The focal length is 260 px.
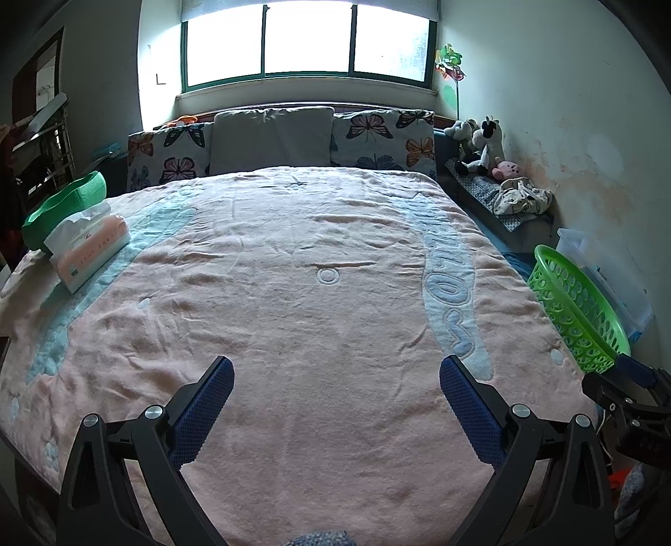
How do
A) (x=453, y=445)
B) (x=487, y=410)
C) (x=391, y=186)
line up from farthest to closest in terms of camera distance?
(x=391, y=186)
(x=453, y=445)
(x=487, y=410)

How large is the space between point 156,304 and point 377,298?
255 millimetres

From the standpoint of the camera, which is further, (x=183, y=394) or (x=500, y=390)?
(x=500, y=390)

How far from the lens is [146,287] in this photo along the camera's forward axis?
27.3 centimetres

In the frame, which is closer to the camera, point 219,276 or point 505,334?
point 505,334

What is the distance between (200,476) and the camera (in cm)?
12.9

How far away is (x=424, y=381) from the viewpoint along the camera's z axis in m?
0.200

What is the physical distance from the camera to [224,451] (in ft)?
0.488

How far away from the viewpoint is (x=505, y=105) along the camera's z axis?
3.009ft

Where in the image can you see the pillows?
[273,139]

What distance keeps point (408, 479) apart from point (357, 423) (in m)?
0.060

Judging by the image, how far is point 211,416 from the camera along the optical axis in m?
0.082

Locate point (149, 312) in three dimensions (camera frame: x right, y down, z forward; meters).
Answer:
(-0.212, 0.031, 0.240)

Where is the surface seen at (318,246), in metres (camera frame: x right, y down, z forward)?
(-0.020, -0.052, 0.338)

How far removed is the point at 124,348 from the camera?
0.200 metres

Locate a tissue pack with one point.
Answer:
[90,251]

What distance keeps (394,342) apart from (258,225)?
0.267m

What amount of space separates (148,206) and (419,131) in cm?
121.9

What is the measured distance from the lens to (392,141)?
1.085 metres
